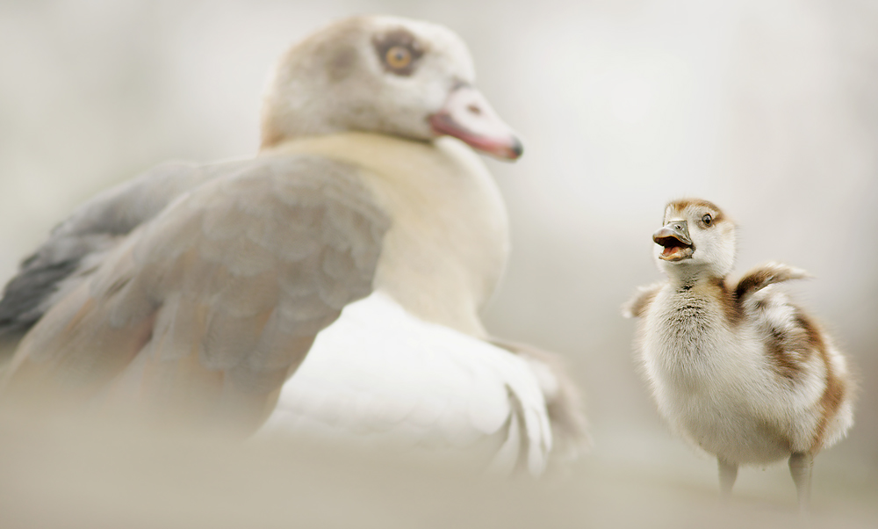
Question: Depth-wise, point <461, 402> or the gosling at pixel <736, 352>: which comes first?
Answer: The gosling at pixel <736, 352> is nearer.

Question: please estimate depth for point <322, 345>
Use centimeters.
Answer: About 61.5 cm.

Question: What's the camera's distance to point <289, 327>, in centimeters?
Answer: It's 61.2 cm away.

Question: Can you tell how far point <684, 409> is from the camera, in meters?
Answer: 0.444 m or so.

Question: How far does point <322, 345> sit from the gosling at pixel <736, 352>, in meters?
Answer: Close to 0.264 m.

